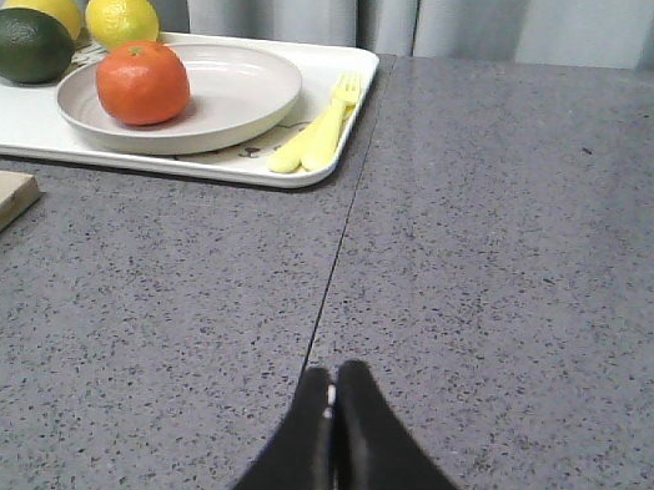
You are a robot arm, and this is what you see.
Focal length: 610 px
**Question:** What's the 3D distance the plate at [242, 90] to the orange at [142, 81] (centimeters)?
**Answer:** ~12.4 centimeters

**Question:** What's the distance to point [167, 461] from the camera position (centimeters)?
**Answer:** It's roughly 26.1 centimeters from the lens.

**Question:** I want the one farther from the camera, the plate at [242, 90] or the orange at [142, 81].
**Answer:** That's the plate.

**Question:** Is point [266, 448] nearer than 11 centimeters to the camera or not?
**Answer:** yep

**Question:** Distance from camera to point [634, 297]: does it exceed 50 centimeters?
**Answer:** nope

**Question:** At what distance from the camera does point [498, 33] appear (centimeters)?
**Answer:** That's 65.5 centimeters.

